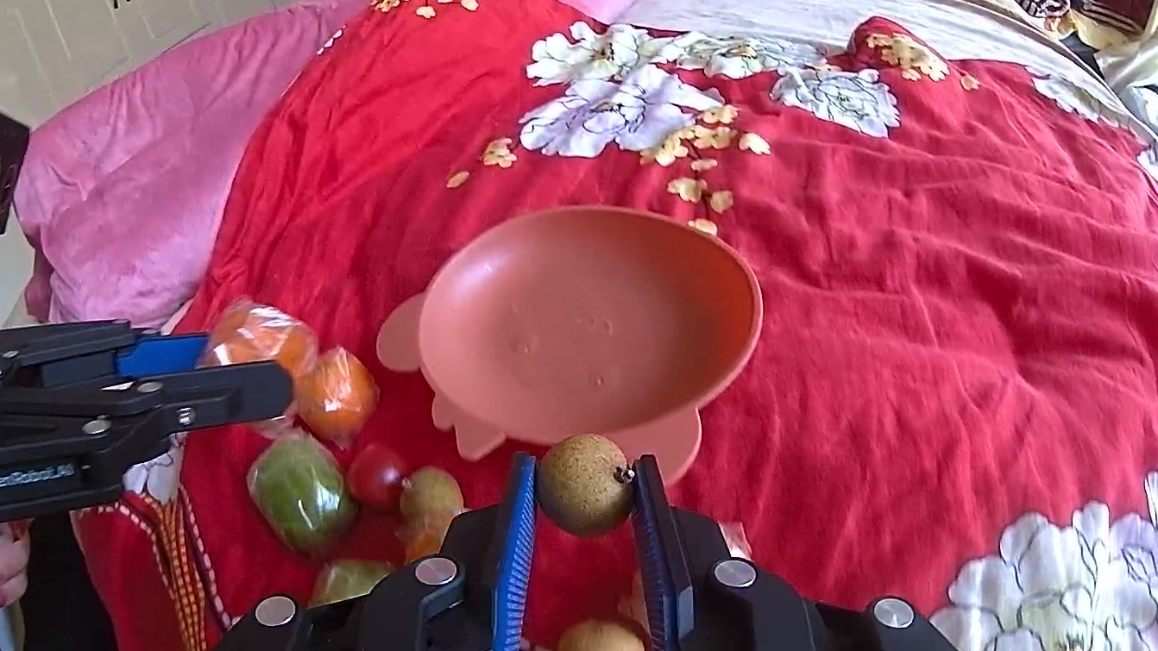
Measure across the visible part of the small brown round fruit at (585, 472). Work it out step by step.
True size ≈ 2.3 cm
Edges: (585, 435), (585, 537)
Size in pixels = 537 - 435 = 102 px
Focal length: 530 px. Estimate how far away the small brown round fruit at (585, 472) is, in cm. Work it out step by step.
Distance from the camera = focal length × true size / size in pixels = 530 × 2.3 / 102 = 12.0 cm
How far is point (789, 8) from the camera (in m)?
0.610
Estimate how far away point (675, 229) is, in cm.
24.7
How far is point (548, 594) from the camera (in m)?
0.172
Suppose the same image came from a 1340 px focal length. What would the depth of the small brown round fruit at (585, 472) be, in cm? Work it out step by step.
Distance from the camera = focal length × true size / size in pixels = 1340 × 2.3 / 102 = 30.2 cm
